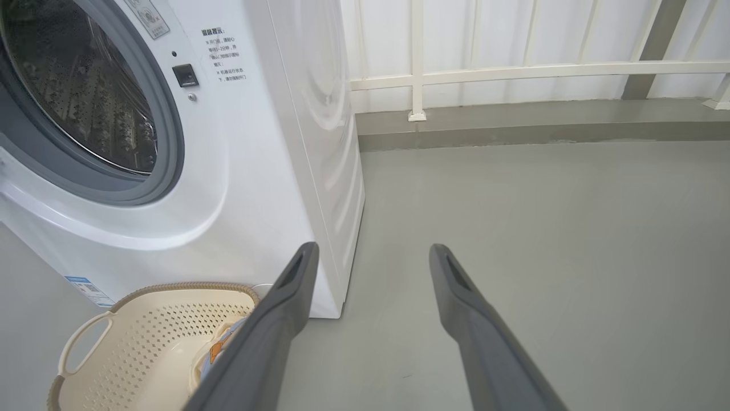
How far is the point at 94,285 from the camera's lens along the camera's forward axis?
555 millimetres

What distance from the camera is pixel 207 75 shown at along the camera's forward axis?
0.912ft

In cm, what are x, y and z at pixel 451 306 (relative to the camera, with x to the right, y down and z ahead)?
(2.6, 3.0, 8.5)

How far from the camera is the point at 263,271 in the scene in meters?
0.46

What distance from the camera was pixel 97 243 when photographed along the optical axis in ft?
1.53

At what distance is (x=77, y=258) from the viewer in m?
0.50

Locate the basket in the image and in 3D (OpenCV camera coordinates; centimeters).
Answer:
(145, 350), at (-40.2, 26.3, 50.4)

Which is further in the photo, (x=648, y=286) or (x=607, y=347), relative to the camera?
(x=648, y=286)

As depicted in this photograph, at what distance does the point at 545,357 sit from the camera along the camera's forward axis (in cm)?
44.6

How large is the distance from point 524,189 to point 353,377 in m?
0.67

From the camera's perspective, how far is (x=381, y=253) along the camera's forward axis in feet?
2.21

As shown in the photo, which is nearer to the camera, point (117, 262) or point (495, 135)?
point (117, 262)

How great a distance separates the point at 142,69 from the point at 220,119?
95 millimetres

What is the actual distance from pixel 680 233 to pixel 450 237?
505 mm

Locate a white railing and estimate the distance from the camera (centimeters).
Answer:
(514,71), 96.3 centimeters

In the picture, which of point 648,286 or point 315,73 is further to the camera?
point 648,286

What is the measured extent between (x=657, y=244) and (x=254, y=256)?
2.702 feet

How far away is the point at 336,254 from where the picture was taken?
503 mm

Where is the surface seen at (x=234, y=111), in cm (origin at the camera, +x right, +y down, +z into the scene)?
(-13.8, -10.1, 29.8)
